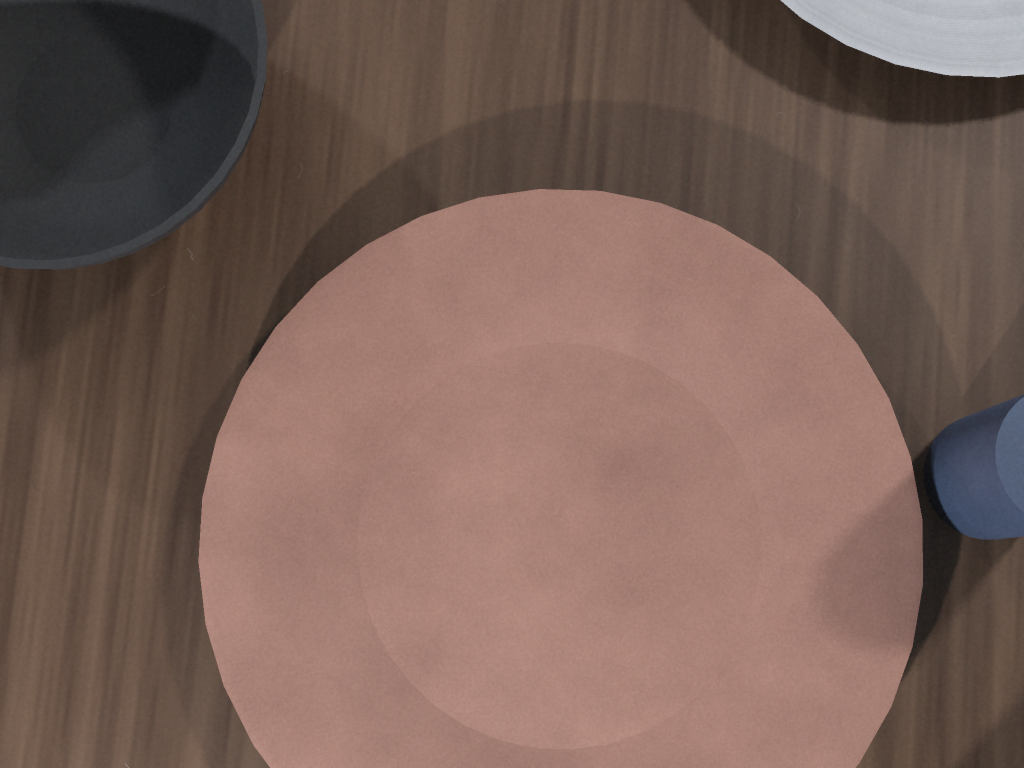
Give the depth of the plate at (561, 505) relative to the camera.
Roughly 50.2 cm
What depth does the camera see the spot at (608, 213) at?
Roughly 50.2 cm
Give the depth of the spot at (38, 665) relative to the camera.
Roughly 49.8 cm
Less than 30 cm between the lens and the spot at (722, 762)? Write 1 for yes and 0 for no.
0
